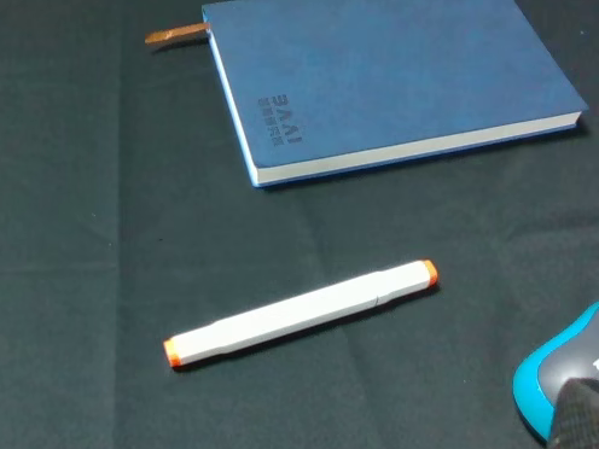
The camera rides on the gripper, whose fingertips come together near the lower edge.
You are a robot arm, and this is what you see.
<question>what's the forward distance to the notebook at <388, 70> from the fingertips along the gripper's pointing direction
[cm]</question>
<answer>about 37.6 cm</answer>
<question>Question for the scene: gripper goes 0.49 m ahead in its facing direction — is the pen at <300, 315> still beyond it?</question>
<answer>no</answer>
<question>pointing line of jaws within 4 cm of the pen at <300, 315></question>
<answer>no</answer>
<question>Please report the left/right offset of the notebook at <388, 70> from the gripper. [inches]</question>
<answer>right by 4.2 in</answer>
